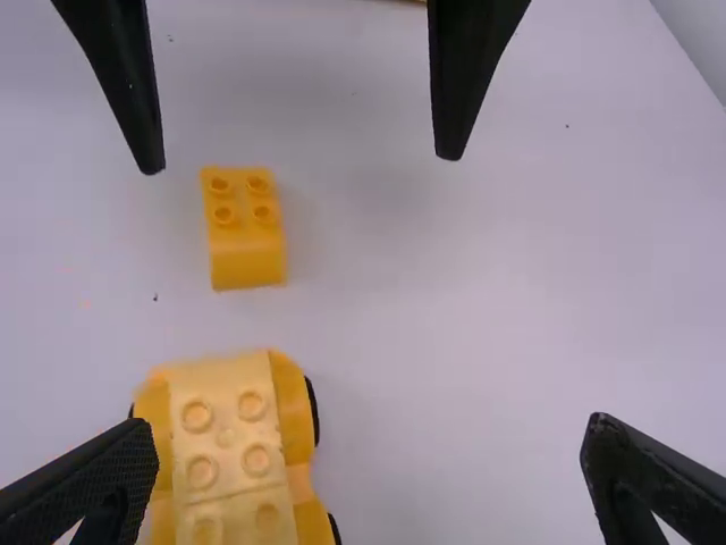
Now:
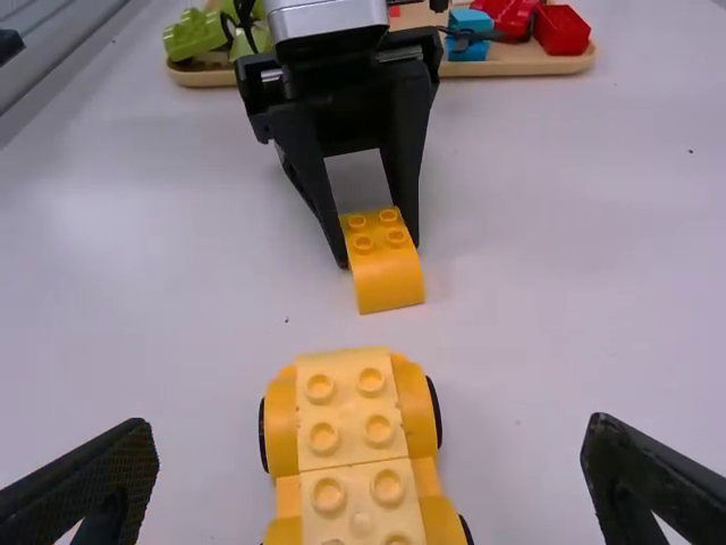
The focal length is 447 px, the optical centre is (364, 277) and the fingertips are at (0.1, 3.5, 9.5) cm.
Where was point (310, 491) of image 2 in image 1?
[186, 531]
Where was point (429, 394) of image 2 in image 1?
[307, 397]
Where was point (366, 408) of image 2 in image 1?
[246, 435]
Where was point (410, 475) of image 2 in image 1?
[287, 500]
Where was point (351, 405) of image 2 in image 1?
[229, 432]
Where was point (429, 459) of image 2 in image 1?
[305, 465]
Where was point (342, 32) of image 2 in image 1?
out of view
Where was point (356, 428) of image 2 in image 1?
[235, 456]
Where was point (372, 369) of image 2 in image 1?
[252, 392]
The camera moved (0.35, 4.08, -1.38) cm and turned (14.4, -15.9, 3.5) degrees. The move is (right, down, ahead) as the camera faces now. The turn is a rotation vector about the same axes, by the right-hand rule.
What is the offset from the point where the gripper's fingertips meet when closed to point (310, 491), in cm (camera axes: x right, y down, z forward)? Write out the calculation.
Match in image 1: (186, 531)
Lens distortion: small
Corrected for the turn = (186, 531) rotated by (-14.4, 15.9, -3.5) degrees = (319, 690)
Shift in y = 690 - 491 = 199 px
Pixels from centre = 690 - 277 = 413 px
Depth = (focal length * move down - pixels from centre * move ahead) / shift = (447 * 4.08 - 413 * (-1.38)) / 199 = (1823.76 - (-569.94)) / 199 = 2393.7 / 199 = 12.0 cm
Right of the camera = (x - centre x) * depth / focal length = (310 - 364) * 12.0 / 447 = -1.4 cm
Down from the camera = (y - centre y) * depth / focal length = (491 - 277) * 12.0 / 447 = 5.7 cm
Offset = (right, down, depth) - fingertips = (-1.4, 5.7, 12.0) - (0.1, 3.5, 9.5) = (-1.5, 2.2, 2.5) cm
Between the fingers? no
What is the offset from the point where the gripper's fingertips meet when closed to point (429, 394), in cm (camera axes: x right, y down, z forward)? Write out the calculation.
Match in image 1: (307, 397)
Lens distortion: small
Corrected for the turn = (307, 397) rotated by (-14.4, 15.9, -3.5) degrees = (445, 531)
Shift in y = 531 - 394 = 137 px
Pixels from centre = 531 - 277 = 254 px
Depth = (focal length * move down - pixels from centre * move ahead) / shift = (447 * 4.08 - 254 * (-1.38)) / 137 = (1823.76 - (-350.52)) / 137 = 2174.28 / 137 = 15.9 cm
Right of the camera = (x - centre x) * depth / focal length = (429 - 364) * 15.9 / 447 = 2.3 cm
Down from the camera = (y - centre y) * depth / focal length = (394 - 277) * 15.9 / 447 = 4.2 cm
Offset = (right, down, depth) - fingertips = (2.3, 4.2, 15.9) - (0.1, 3.5, 9.5) = (2.2, 0.7, 6.4) cm
Between the fingers? no
